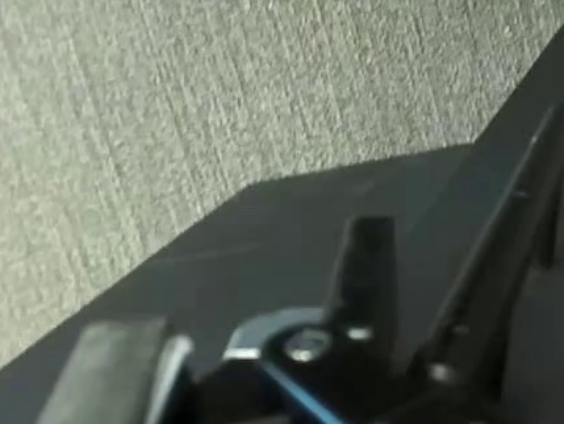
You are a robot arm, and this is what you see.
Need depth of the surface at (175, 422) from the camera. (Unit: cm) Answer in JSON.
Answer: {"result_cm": 11.2}
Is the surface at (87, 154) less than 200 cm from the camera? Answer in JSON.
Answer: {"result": true}
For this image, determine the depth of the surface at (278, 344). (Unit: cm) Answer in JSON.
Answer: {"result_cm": 11.8}
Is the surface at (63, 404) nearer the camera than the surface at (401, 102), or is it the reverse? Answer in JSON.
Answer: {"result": "surface at (63, 404)"}
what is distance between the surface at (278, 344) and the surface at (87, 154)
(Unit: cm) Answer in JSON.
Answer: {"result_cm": 98.2}
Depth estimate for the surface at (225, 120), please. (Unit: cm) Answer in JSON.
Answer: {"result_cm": 100.4}
